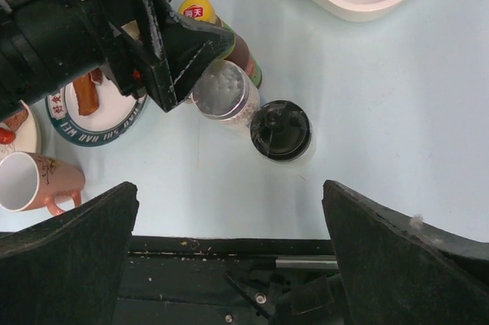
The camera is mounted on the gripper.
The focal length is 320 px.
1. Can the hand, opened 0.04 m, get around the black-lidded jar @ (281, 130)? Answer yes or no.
No.
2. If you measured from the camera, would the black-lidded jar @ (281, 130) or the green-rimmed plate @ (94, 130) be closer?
black-lidded jar
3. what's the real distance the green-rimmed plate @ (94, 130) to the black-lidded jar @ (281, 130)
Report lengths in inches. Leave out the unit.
13.1
